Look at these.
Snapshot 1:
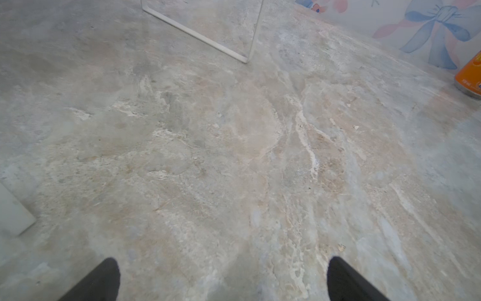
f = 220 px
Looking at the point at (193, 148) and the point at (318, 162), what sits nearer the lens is the point at (193, 148).
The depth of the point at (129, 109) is 19.9 centimetres.
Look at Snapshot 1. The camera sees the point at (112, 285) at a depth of 8.6 centimetres.
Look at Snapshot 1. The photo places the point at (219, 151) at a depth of 19.7 centimetres.
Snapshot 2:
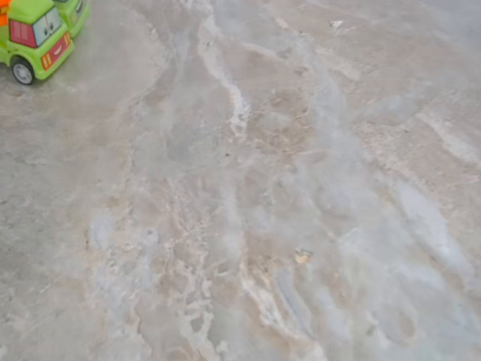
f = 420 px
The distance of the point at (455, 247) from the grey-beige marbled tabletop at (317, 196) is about 4.6 centimetres.
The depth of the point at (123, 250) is 13.3 centimetres.
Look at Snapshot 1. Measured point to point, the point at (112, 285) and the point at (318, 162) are 19.0 centimetres apart.
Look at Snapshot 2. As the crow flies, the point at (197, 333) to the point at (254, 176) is 6.5 centimetres.
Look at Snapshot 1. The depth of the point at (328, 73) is 35.3 centimetres.
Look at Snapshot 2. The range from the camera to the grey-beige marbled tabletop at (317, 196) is 16.8 centimetres.
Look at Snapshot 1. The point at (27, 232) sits 11.9 centimetres from the camera.
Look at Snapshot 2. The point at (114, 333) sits 11.5 centimetres from the camera.
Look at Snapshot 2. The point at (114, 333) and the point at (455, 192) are 13.7 centimetres apart.
